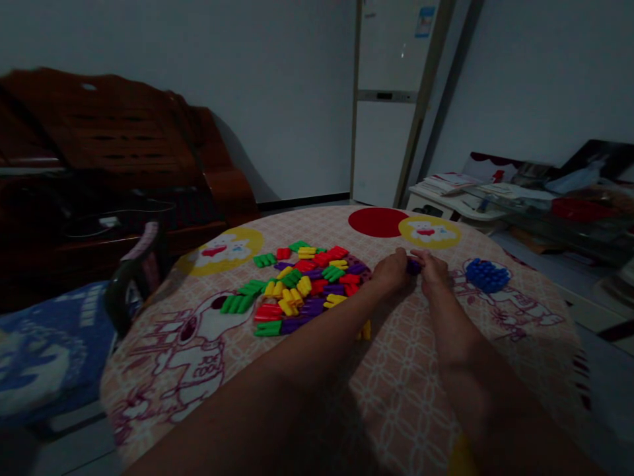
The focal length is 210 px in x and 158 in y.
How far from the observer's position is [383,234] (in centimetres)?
60.5

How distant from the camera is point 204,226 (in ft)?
3.459

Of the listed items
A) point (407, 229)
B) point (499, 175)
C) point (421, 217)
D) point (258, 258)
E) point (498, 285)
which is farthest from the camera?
point (499, 175)

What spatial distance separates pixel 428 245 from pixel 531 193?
2.671ft

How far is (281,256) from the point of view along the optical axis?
0.537 metres

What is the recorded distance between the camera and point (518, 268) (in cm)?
40.6

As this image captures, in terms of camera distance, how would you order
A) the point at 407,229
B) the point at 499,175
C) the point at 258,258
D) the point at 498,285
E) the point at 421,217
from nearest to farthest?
1. the point at 498,285
2. the point at 258,258
3. the point at 407,229
4. the point at 421,217
5. the point at 499,175

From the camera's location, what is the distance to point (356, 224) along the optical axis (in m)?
0.663

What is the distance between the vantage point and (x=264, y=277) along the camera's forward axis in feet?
1.604

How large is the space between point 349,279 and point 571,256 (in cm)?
133.4

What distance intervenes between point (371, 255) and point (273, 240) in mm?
272

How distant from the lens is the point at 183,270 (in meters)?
0.549

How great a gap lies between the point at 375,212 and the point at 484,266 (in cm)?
42.7

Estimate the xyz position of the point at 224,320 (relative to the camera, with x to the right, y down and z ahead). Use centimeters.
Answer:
(-15.6, 19.0, 40.1)

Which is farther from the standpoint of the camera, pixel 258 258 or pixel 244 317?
pixel 258 258

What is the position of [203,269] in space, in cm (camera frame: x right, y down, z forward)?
(-24.7, 9.7, 54.0)

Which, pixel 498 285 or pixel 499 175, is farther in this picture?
pixel 499 175

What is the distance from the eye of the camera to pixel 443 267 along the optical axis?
361mm

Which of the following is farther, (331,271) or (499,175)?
(499,175)

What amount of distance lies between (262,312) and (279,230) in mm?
331

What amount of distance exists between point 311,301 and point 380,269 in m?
0.152

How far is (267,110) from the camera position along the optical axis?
69.41 inches

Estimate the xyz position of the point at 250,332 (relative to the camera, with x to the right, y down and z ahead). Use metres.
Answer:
(-0.106, 0.208, 0.371)
